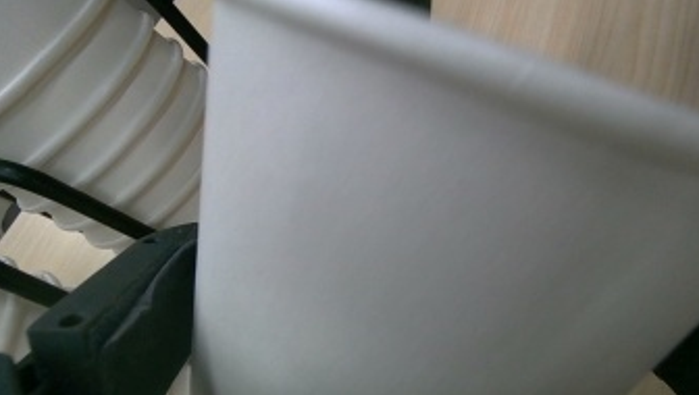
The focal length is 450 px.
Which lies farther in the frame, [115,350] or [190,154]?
[190,154]

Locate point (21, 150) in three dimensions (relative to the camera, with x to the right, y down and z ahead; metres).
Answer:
(-0.100, -0.014, 0.140)

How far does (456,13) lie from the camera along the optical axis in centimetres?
27.5

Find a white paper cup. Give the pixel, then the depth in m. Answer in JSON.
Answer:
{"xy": [460, 265], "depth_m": 0.055}

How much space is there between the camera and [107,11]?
0.152 meters

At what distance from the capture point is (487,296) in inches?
2.19

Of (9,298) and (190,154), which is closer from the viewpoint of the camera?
(9,298)

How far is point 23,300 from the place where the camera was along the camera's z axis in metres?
0.135

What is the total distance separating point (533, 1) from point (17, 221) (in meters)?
0.491

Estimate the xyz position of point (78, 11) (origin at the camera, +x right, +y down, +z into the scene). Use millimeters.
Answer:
(-84, -58, 143)

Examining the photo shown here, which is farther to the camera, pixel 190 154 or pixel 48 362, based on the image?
pixel 190 154

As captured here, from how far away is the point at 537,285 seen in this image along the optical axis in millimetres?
54

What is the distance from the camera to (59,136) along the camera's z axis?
5.58 inches

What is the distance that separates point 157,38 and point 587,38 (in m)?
0.194

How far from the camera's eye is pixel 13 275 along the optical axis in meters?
0.130

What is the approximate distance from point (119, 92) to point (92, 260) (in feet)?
0.758

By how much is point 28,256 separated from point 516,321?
449mm

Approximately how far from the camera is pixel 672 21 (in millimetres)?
199
